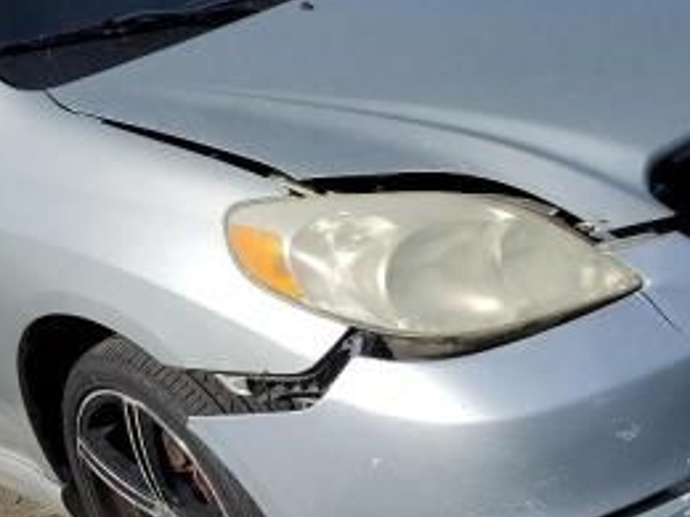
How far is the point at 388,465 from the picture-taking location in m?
2.10

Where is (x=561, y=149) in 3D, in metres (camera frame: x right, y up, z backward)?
(0.35, 0.18, -2.28)

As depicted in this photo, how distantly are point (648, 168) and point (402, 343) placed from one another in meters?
0.50

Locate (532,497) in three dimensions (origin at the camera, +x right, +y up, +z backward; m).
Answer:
(0.28, -0.35, -2.06)

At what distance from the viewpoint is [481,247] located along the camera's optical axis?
2.17 m

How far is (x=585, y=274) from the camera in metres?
2.14

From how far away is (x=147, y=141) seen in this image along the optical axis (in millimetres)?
2524

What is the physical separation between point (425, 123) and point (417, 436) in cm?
58

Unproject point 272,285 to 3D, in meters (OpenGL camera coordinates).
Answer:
(-0.12, -0.04, -2.22)

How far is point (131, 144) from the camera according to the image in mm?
2536

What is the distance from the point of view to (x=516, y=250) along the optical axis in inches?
85.2

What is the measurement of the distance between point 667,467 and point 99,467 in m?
1.22

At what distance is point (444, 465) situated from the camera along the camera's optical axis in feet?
6.76

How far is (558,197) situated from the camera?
2.22 metres

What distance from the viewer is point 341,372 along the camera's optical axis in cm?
214
